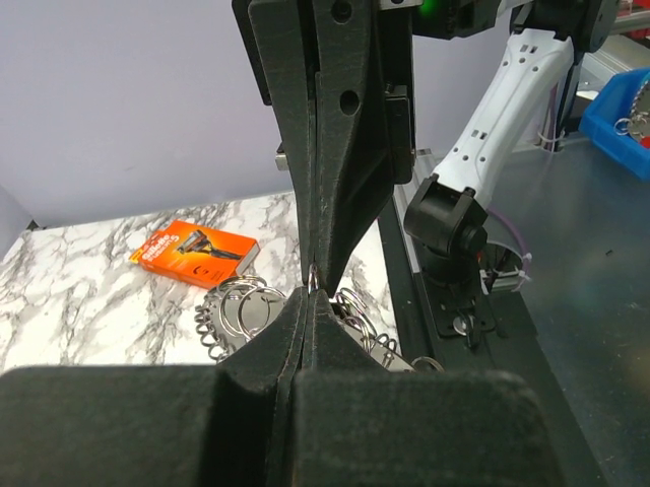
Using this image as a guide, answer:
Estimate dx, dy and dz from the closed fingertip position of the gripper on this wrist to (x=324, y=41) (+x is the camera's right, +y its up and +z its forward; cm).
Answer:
(0.5, 9.9, 0.4)

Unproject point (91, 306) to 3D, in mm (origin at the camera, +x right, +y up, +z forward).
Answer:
(-368, -92, 616)

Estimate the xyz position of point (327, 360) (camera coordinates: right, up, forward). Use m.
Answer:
(0.000, -0.023, 0.082)

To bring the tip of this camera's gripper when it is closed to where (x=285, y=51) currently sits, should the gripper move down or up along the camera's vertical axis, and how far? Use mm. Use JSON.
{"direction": "up", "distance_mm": 99}

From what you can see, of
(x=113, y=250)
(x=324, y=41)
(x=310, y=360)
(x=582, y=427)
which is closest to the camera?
(x=310, y=360)

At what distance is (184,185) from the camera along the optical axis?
78.7 cm

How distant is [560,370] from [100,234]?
773 mm

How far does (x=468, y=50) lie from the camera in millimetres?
644

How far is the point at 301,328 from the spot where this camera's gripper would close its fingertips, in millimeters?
46

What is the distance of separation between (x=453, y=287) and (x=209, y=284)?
13.55 inches

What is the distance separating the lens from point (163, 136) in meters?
0.71

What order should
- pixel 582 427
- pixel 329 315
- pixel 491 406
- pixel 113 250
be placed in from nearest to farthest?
1. pixel 491 406
2. pixel 329 315
3. pixel 582 427
4. pixel 113 250

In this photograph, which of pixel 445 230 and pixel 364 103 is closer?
pixel 364 103

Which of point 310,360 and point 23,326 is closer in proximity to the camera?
point 310,360

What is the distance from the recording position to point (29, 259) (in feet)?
2.39

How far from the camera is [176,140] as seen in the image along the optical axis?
0.72 metres

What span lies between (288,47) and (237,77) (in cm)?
53.9

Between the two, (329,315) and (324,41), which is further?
(324,41)

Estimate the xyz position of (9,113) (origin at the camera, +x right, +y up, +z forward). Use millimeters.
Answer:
(-546, 232, 675)

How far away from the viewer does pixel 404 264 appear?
58.0cm

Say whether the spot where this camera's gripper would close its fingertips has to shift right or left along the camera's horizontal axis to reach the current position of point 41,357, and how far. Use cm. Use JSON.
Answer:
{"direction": "left", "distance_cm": 40.3}

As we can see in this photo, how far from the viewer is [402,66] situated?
185 millimetres

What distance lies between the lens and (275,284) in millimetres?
590

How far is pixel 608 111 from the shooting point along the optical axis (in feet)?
2.15

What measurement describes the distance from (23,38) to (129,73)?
14.9 cm

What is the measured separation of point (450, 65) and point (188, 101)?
44.5 cm

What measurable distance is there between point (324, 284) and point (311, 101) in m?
0.08
